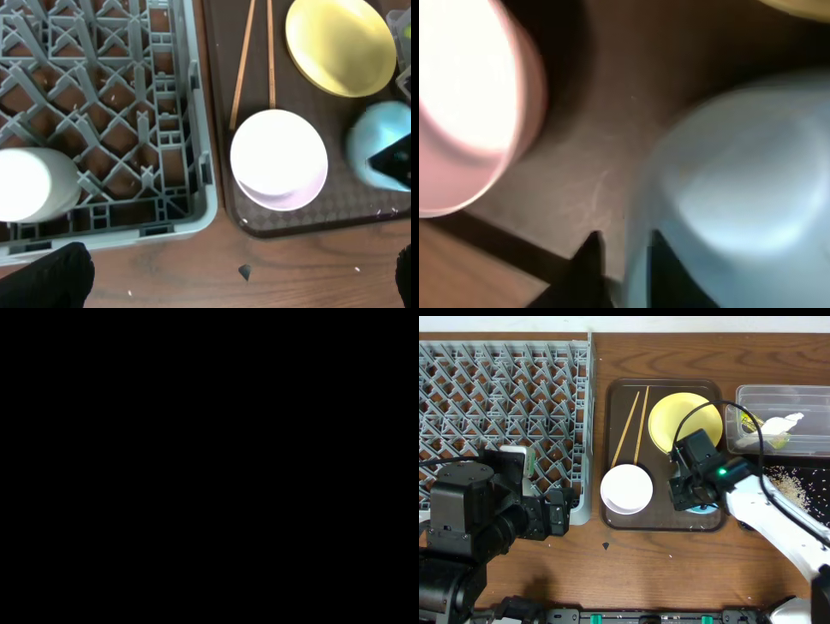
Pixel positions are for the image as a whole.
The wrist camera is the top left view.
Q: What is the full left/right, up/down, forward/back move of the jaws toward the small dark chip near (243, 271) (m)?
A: 0.004 right, 0.225 down and 0.206 forward
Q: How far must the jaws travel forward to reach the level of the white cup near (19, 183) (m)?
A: 0.140
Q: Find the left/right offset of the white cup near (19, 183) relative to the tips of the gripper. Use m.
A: 0.171 left
